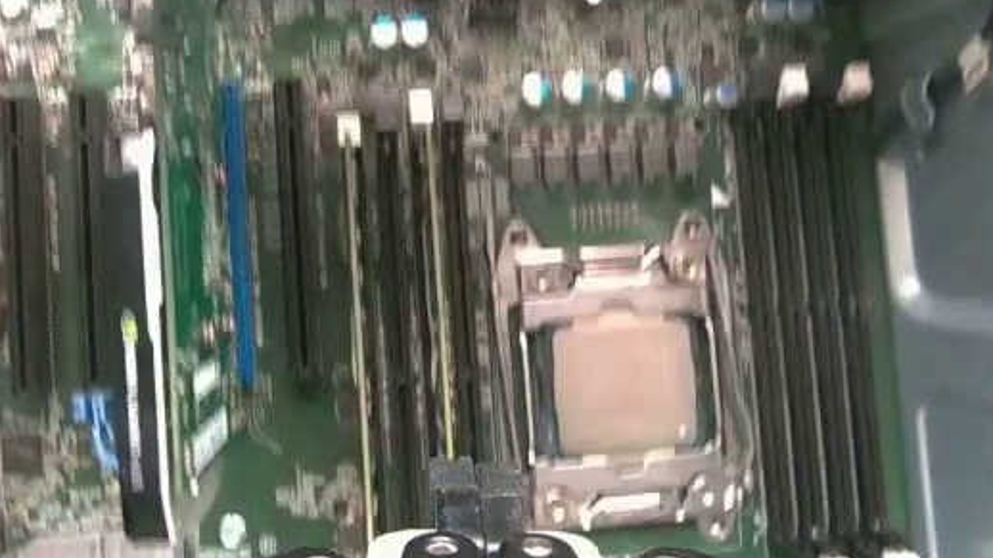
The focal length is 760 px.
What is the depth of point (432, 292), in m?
0.23
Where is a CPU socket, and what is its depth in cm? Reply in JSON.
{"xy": [618, 361], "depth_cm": 23.1}
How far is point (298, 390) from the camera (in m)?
0.23
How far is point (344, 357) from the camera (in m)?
0.23
